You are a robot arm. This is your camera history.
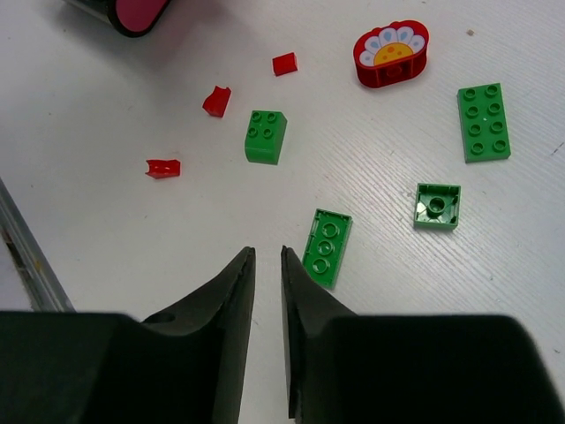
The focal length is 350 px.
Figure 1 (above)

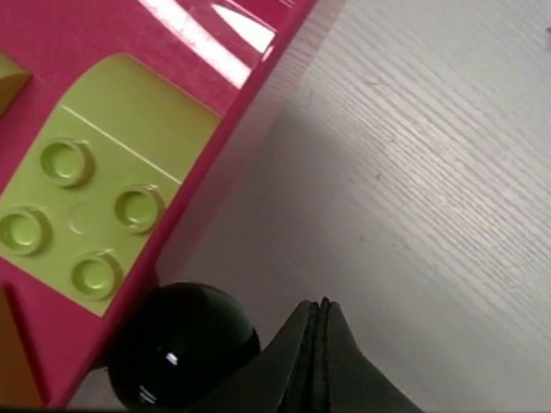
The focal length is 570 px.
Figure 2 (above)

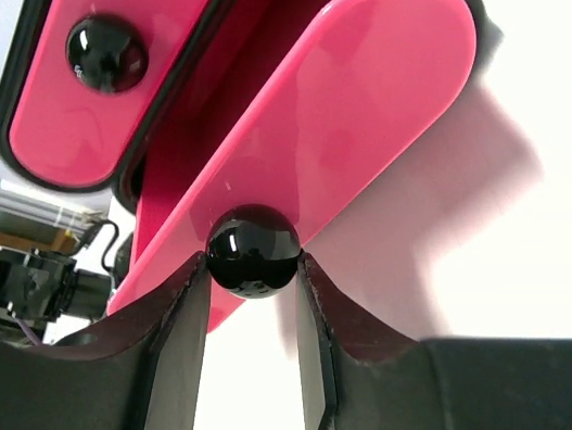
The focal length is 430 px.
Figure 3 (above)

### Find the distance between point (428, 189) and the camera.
0.209 m, roughly.

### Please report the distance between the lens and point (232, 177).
Close to 0.133 m.

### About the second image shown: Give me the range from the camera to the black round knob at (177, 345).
The camera is 0.114 m from the black round knob at (177, 345).

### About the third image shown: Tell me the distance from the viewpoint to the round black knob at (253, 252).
Roughly 0.131 m.

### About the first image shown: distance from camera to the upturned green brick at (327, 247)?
0.303 m or so.

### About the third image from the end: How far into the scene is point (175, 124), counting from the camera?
I'd estimate 0.395 m.

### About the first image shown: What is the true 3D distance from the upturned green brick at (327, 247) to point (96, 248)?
approx 0.270 m

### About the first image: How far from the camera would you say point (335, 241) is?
It's about 0.301 m away.

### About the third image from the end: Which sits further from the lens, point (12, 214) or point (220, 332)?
Point (12, 214) is further away.

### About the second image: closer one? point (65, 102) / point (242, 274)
Point (65, 102) is nearer.

